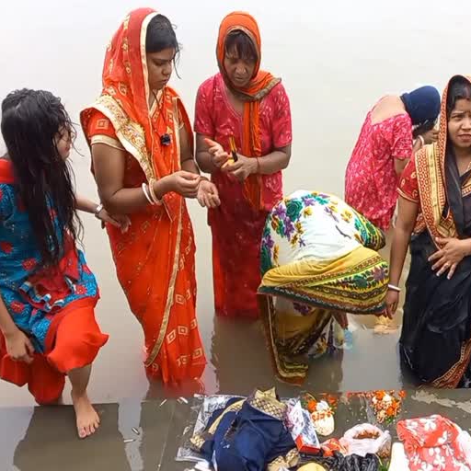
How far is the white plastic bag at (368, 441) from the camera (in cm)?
234.8
